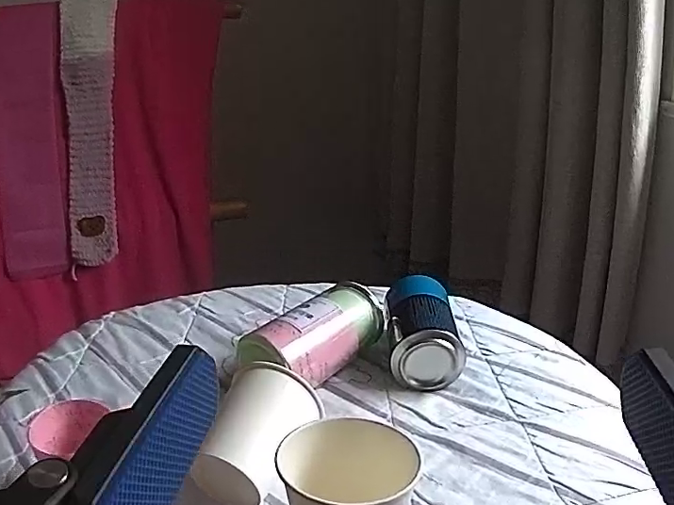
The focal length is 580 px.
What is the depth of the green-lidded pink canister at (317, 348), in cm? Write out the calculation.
Actual size ≈ 6.5 cm
Opposite edges: (294, 307), (332, 374)
Size in pixels = √((332 − 294)² + (374 − 307)²) = 77 px
Depth = focal length × actual size ÷ size in pixels = 580 × 6.5 ÷ 77 = 49.0 cm
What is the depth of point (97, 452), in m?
0.08
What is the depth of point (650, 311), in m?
0.99
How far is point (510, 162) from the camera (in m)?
1.20
